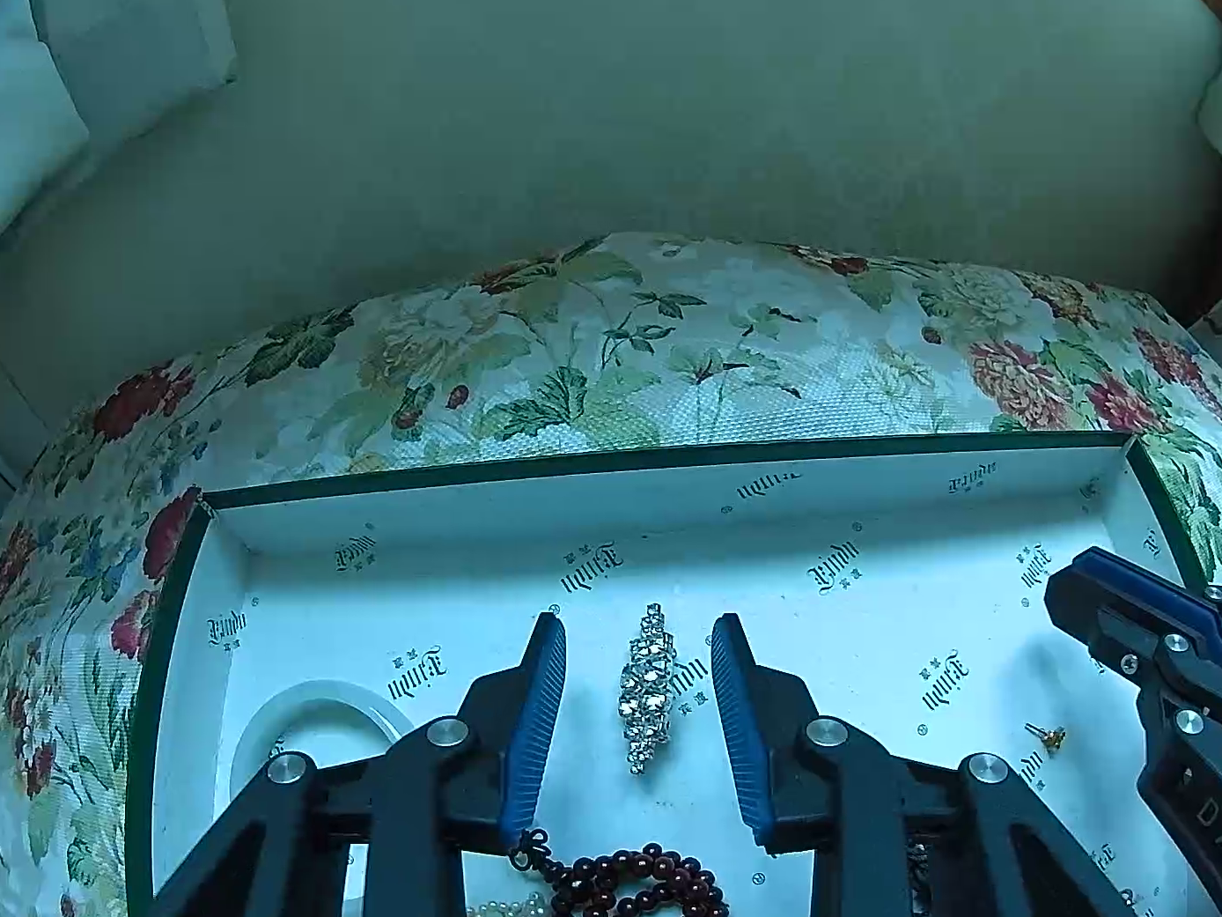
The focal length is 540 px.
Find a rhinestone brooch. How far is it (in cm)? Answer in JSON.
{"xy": [648, 698], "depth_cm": 12.7}
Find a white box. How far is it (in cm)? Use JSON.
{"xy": [813, 492], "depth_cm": 15.0}
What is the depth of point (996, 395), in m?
0.223
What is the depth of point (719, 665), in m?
0.109
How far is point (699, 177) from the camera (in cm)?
30.3
